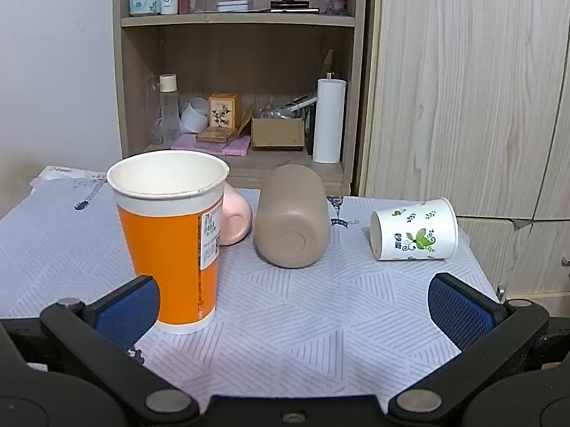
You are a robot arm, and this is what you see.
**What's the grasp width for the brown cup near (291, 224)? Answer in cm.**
7.0 centimetres

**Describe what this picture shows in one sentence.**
A robot gripper faces a cloth-covered table holding several cups, one upright and others lying on their sides, with wooden shelves and cabinet doors behind.

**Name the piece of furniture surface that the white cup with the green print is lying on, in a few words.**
On the cloth-covered table.

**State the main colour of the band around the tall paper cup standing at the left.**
The band around the tall paper cup is orange.

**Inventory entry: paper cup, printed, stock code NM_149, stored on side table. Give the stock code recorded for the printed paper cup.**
The stock code recorded for the printed paper cup is NM_149.

